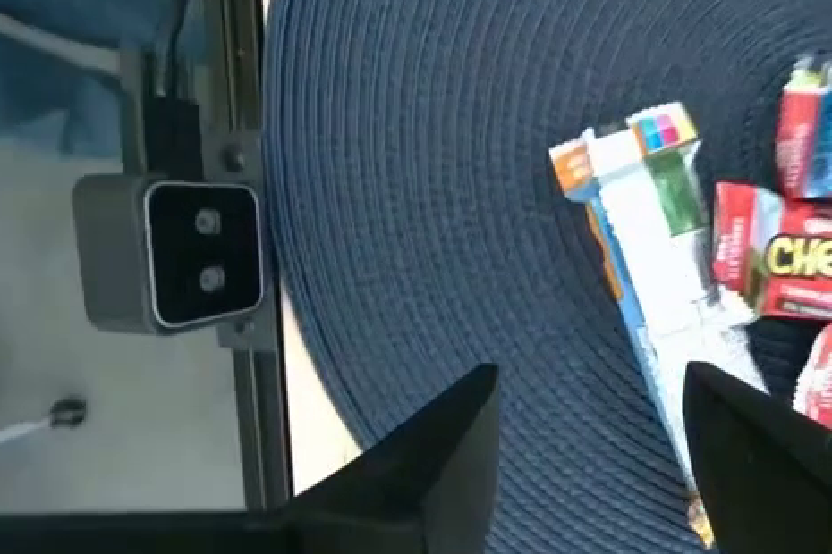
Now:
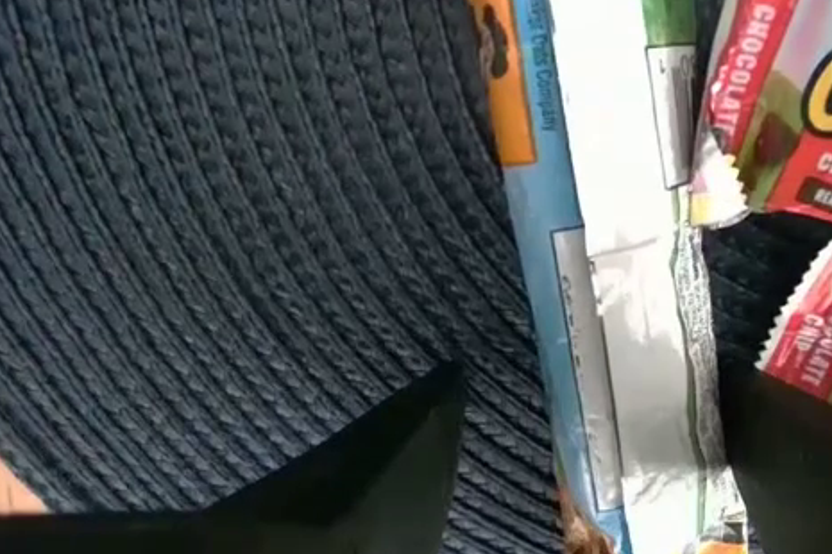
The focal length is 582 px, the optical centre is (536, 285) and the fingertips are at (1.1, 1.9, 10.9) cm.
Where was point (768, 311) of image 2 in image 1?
[794, 370]
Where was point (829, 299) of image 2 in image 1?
[825, 358]
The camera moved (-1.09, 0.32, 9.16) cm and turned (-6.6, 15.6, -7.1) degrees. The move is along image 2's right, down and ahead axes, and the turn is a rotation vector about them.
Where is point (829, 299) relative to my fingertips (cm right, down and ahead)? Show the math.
In image 1: (825, 358)
Lens distortion: small
With the camera's turn undone = (825, 358) rotated by (6.6, -15.6, 7.1) degrees = (640, 309)
Disparity in x = 640 − 829 = -189 px
Pixels from centre = 640 − 536 = 104 px
Depth = (focal length × move right − pixels from centre × move ahead) ÷ disparity = (582 × (-1.09) − 104 × 9.16) ÷ (-189) = (-634.38 − 952.64) ÷ (-189) = -1587.02 ÷ (-189) = 8.4 cm
Right of the camera = (x − centre x) × depth ÷ focal length = (829 − 536) × 8.4 ÷ 582 = 4.2 cm
Down from the camera = (y − centre y) × depth ÷ focal length = (299 − 285) × 8.4 ÷ 582 = 0.2 cm
Offset = (right, down, depth) − fingertips = (4.2, 0.2, 8.4) − (1.1, 1.9, 10.9) = (3.1, -1.7, -2.5) cm
Would the fingertips close on that exact spot? no
